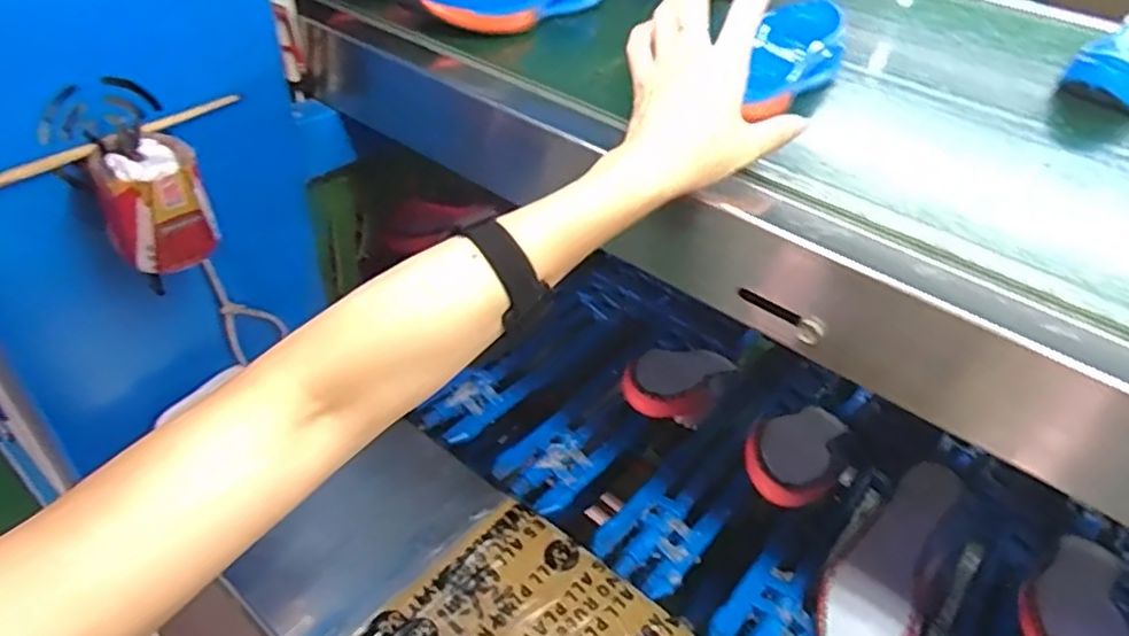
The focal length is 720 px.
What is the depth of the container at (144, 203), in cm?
55.7
